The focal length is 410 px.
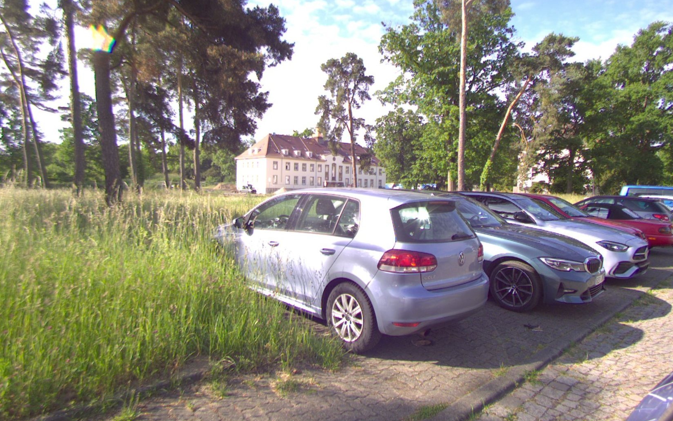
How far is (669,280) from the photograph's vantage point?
24.0 feet

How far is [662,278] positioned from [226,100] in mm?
9643

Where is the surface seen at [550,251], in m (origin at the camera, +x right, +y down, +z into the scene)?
(2.67, 0.49, 5.09)

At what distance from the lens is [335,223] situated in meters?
4.18

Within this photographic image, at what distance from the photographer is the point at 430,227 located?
164 inches

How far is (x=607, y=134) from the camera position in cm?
6432

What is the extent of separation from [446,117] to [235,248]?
162 ft

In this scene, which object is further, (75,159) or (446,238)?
(75,159)

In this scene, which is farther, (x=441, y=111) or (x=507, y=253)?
(x=441, y=111)

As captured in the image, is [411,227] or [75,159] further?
[75,159]

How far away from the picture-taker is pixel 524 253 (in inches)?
203

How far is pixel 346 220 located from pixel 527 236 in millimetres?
2667

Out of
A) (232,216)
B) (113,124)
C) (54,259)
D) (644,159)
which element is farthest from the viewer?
(644,159)

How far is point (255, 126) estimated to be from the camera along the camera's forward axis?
855 cm

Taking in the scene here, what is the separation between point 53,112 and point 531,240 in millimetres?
51520

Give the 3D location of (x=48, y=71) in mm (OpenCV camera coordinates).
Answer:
(-4747, -2197, 6579)

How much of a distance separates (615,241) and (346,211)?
5.44m

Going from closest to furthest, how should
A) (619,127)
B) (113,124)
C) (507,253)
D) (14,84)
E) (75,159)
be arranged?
(507,253) → (113,124) → (75,159) → (14,84) → (619,127)

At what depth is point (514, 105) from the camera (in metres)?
50.6

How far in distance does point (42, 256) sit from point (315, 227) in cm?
247

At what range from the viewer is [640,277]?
7496 mm

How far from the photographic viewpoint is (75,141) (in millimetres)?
19526

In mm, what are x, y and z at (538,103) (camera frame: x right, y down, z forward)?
(24430, -12397, 48685)
